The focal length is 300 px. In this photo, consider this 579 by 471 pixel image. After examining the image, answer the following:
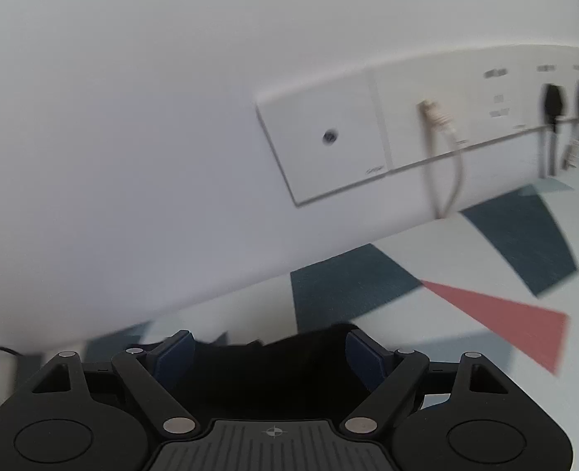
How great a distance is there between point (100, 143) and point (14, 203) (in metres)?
0.113

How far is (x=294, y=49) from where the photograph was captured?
206mm

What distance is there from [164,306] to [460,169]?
1.189 ft

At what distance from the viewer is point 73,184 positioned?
22.3cm

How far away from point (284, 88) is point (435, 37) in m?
0.146

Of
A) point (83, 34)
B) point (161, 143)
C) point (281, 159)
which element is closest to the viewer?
point (83, 34)

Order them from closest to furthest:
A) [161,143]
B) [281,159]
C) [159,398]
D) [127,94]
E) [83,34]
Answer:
1. [159,398]
2. [83,34]
3. [127,94]
4. [161,143]
5. [281,159]

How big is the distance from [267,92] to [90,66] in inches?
5.59

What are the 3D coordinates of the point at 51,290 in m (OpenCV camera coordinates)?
(-0.277, 0.058, 0.276)

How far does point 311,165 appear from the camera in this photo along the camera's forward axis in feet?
0.899

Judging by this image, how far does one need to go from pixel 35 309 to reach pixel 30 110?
0.259 m

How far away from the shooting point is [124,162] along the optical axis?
22.9 cm

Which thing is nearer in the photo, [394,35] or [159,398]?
[159,398]

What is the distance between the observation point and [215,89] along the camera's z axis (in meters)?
0.215

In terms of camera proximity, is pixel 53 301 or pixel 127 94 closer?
pixel 127 94

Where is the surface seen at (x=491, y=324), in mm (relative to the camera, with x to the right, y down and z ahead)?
(156, 63, 191)

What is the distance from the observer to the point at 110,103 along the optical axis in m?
0.195

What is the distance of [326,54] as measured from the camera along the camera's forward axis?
0.212m

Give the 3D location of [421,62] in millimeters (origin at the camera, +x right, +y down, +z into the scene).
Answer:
(118, -155, 223)

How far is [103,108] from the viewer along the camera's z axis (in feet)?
0.642

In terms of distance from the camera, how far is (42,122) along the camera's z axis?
0.179 meters

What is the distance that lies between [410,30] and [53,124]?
0.303 metres

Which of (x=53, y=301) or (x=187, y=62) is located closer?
(x=187, y=62)
